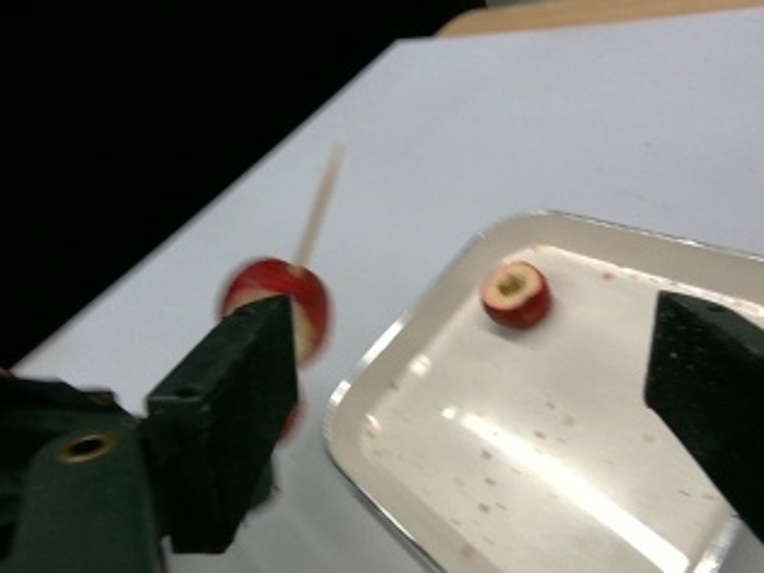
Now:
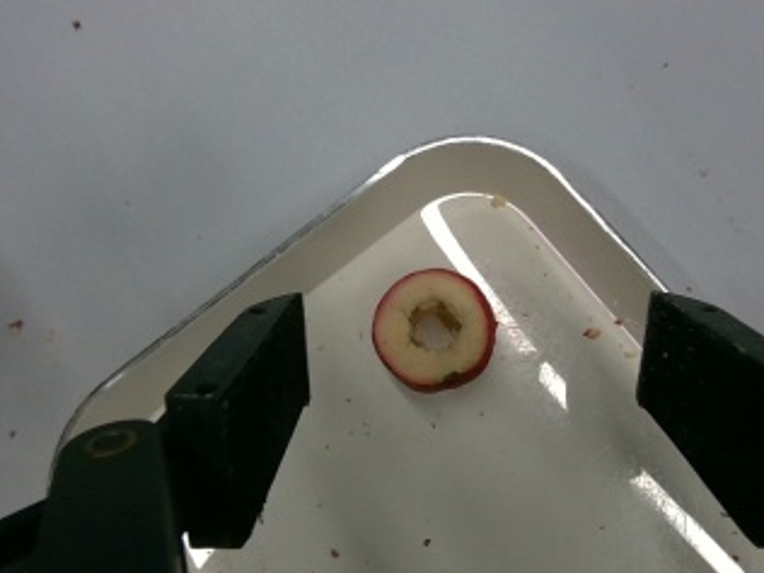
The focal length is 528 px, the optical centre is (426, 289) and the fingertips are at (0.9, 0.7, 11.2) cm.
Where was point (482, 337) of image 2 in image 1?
[537, 286]
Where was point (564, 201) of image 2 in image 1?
[585, 226]
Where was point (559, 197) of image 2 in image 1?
[581, 225]
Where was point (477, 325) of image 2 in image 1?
[534, 282]
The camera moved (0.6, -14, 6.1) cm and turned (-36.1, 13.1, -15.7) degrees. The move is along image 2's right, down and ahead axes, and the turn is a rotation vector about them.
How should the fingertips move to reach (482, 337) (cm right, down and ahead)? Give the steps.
Same point in image 1: (537, 286)
Lens distortion: small
With the camera's turn undone = (537, 286) rotated by (36.1, -13.1, 15.7) degrees = (472, -70)
Disparity in y = -70 − 337 = -407 px
Pixels from centre = -70 − 289 = -359 px
Depth = (focal length × move down − pixels from centre × move ahead) / disparity = (528 × (-14) − (-359) × 6.1) / (-407) = (-7392 − (-2189.9)) / (-407) = -5202.1 / (-407) = 12.8 cm
Right of the camera = (x − centre x) × depth / focal length = (482 − 426) × 12.8 / 528 = 1.4 cm
Down from the camera = (y − centre y) × depth / focal length = (337 − 289) × 12.8 / 528 = 1.2 cm
Offset = (right, down, depth) − fingertips = (1.4, 1.2, 12.8) − (0.9, 0.7, 11.2) = (0.5, 0.5, 1.6) cm
Between the fingers? maybe
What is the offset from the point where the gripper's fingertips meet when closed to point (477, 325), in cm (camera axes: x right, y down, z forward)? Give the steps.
Same point in image 1: (534, 282)
Lens distortion: small
With the camera's turn undone = (534, 282) rotated by (36.1, -13.1, 15.7) degrees = (470, -76)
Disparity in y = -76 − 325 = -401 px
Pixels from centre = -76 − 289 = -365 px
Depth = (focal length × move down − pixels from centre × move ahead) / disparity = (528 × (-14) − (-365) × 6.1) / (-401) = (-7392 − (-2226.5)) / (-401) = -5165.5 / (-401) = 12.9 cm
Right of the camera = (x − centre x) × depth / focal length = (477 − 426) × 12.9 / 528 = 1.2 cm
Down from the camera = (y − centre y) × depth / focal length = (325 − 289) × 12.9 / 528 = 0.9 cm
Offset = (right, down, depth) − fingertips = (1.2, 0.9, 12.9) − (0.9, 0.7, 11.2) = (0.3, 0.2, 1.7) cm
Between the fingers? no
